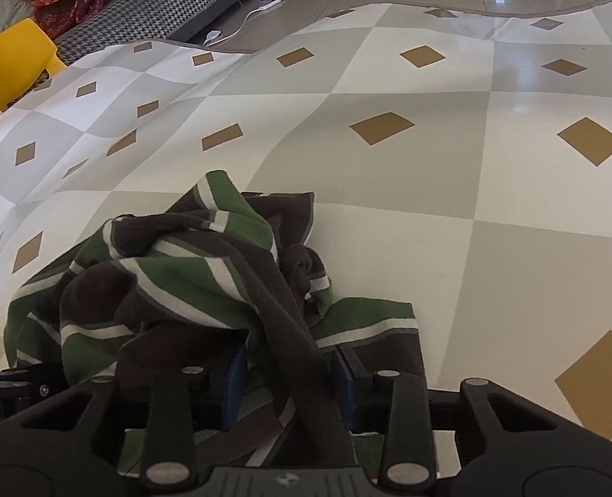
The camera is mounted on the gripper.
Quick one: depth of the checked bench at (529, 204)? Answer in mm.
Around 231mm.
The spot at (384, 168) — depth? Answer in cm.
I'd say 29.0cm.
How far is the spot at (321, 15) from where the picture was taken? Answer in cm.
142.1cm.
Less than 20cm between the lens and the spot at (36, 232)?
nope
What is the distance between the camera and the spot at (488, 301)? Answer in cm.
The depth is 20.3cm.
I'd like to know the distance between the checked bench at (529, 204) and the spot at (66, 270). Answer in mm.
Roughly 266mm in a straight line.
